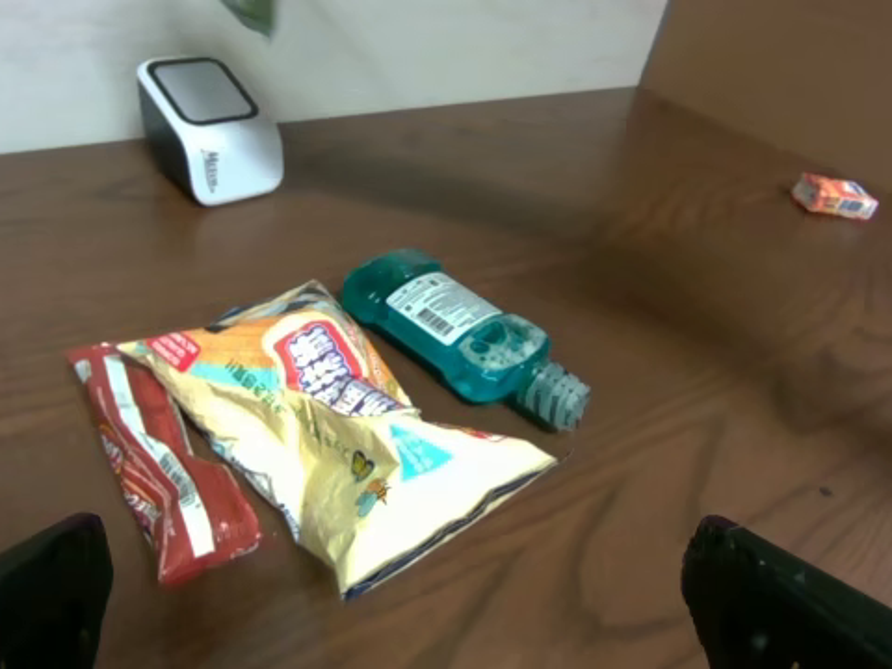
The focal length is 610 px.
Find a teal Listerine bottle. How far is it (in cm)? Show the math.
Position in the image: (485, 350)
Endpoints: (358, 270), (581, 415)
Apparent size = √((581 − 358)² + (415 − 270)²) = 266 px
Real size ≈ 17.1 cm
Depth = focal length × real size ÷ apparent size = 610 × 17.1 ÷ 266 = 39.2 cm
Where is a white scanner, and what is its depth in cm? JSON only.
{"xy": [212, 136], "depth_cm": 49.1}
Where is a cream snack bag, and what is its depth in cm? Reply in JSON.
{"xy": [378, 480], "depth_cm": 24.5}
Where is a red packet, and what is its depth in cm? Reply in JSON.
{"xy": [196, 517], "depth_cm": 25.6}
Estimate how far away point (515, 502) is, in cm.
32.6
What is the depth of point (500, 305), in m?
0.47
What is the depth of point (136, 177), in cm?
54.1
